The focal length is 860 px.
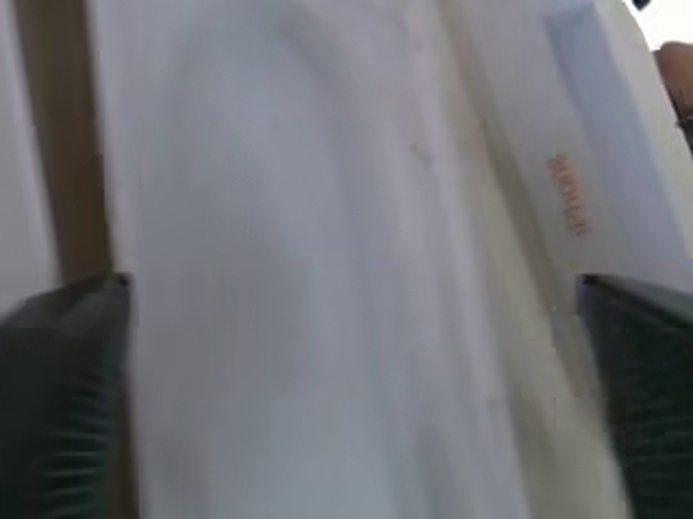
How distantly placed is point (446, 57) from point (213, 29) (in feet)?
0.474

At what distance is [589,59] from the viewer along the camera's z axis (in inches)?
14.87

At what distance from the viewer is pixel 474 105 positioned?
29.4 cm

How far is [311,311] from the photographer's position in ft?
0.551

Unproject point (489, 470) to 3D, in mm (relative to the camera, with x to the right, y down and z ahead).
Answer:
(31, 47, 195)

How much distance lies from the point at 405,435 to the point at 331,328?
0.028 meters

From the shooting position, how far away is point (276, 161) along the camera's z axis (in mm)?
170

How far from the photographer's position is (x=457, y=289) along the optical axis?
0.686 ft

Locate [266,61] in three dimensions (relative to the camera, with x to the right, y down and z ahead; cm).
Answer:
(-1.7, -4.1, 17.2)

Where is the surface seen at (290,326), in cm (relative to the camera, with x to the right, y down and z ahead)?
(-1.1, 1.2, 16.1)

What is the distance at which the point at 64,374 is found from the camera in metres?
0.076

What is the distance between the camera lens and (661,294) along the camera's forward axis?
0.315 feet

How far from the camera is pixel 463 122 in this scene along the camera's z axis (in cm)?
28.2

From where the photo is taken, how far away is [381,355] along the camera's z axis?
0.181m

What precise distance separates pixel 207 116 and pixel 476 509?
10.1 centimetres

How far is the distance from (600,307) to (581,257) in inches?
8.46

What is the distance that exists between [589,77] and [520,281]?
14.2cm

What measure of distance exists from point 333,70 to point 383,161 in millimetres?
24
